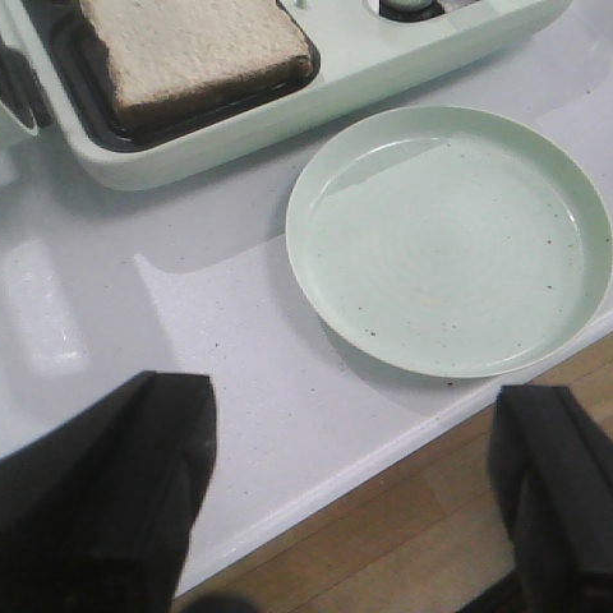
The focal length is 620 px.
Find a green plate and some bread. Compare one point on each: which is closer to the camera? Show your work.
Green plate: pixel (451, 245), depth ≈ 37.0 cm
Bread: pixel (181, 56), depth ≈ 33.2 cm
Compare the depths: 33.2 < 37.0
Closer: bread
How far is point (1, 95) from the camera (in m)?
0.273
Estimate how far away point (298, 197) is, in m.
0.367
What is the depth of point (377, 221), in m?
0.377
